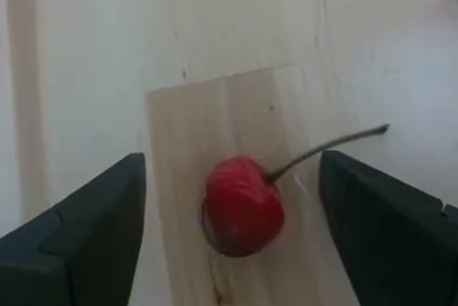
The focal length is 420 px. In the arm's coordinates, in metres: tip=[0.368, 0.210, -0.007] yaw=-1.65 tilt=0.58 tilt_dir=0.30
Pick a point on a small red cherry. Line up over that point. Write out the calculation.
Small red cherry: pixel (241, 203)
Where the gripper would land: (234, 166)
Error right in the image ~ 0.003 m
Error up in the image ~ -0.008 m
Image right, in the arm's axes = (cos(yaw), sin(yaw)) = (cos(-1.65), sin(-1.65)) = (-0.079, -0.997)
Image up, in the arm's axes = (-sin(yaw), cos(yaw)) = (0.997, -0.079)
Move = error right * image right + error up * image up = 0.003 * (-0.079, -0.997) + (-0.008) * (0.997, -0.079) = (-0.008, -0.002) m
Goal = tip + move = (0.368, 0.210) + (-0.008, -0.002) = (0.360, 0.208) m
Distance to move = sqrt((-0.008)**2 + (-0.002)**2) = 0.008 m
Lined up before moving (within 0.02 m)? 0.008 < 0.02, so yes
